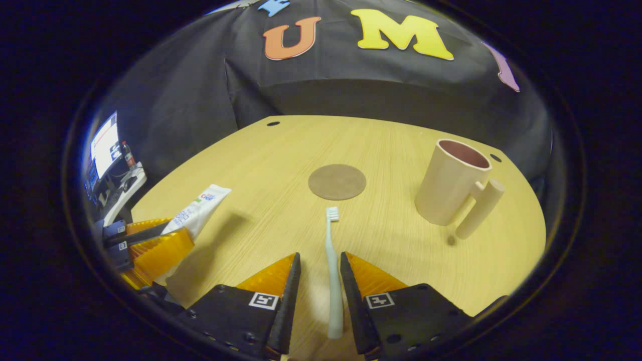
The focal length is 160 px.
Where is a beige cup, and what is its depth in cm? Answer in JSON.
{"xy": [451, 182], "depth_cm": 13.1}
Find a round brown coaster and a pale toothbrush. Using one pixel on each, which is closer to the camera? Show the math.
Round brown coaster: pixel (337, 182), depth ~ 25.6 cm
Pale toothbrush: pixel (331, 265), depth ~ 14.0 cm
Depths: 14.0 < 25.6
Closer: pale toothbrush
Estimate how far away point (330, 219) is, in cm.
19.3
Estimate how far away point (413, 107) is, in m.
0.446
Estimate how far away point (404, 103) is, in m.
0.451
